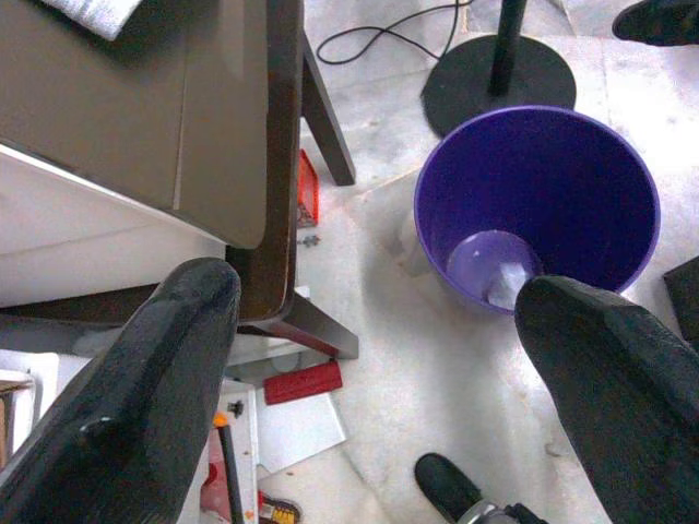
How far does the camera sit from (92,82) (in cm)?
17.8

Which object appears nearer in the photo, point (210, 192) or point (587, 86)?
point (210, 192)

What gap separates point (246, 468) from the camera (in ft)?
2.326

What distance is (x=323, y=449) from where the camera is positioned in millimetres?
729

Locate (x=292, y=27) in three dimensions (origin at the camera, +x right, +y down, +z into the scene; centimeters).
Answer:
(-6.3, -25.8, 48.0)

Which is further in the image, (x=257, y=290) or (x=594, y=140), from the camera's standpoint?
(x=594, y=140)

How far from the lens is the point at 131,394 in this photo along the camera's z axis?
2.30 inches

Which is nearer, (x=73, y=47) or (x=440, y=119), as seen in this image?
(x=73, y=47)

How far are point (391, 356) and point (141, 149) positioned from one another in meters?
0.643

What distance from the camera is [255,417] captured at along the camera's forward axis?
74.5 centimetres

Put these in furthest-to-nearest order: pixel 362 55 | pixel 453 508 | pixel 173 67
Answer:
pixel 362 55 > pixel 453 508 > pixel 173 67

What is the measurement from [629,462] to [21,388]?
425 mm

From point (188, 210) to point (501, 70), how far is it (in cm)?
77.4

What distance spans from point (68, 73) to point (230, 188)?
98 millimetres

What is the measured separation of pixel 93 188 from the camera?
7.06 inches

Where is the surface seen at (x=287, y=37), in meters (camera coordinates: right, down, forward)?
(-0.067, -0.244, 0.473)

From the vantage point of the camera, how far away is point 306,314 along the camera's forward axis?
49.5 centimetres

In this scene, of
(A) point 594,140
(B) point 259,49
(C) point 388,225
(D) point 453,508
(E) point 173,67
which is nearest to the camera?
(E) point 173,67

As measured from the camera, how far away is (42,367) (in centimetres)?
37.5

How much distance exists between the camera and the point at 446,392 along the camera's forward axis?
0.747 meters

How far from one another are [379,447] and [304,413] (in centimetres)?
13.8

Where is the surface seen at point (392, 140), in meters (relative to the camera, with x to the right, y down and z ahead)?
(0.086, -0.255, 0.907)

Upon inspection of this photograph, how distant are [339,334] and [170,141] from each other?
1.544ft
